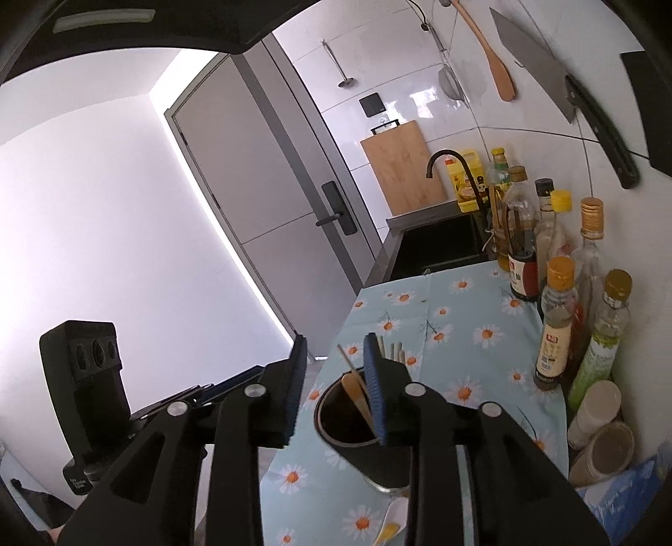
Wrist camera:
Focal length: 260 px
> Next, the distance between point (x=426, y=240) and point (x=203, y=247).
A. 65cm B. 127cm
B. 127cm
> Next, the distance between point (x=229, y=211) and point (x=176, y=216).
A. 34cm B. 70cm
A. 34cm
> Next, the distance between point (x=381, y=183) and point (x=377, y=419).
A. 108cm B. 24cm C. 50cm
A. 108cm
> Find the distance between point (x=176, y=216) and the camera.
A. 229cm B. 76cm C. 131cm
C. 131cm
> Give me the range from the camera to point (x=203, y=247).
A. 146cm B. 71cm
A. 146cm
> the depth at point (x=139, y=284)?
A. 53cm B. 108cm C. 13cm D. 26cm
B. 108cm
